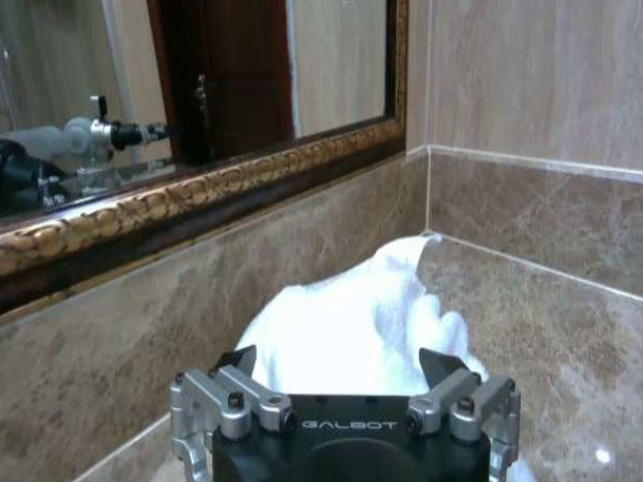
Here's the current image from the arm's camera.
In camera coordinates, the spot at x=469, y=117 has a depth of 59.1 centimeters.
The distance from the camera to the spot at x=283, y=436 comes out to 12.5 centimeters.
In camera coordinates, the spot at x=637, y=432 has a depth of 29.4 centimeters.
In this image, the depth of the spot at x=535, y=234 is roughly 51.5 centimeters.
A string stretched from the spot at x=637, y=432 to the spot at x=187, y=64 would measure 142.3 centimeters.
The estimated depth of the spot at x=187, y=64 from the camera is 130.1 centimeters.
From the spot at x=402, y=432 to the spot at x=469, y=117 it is 56.1 centimeters.
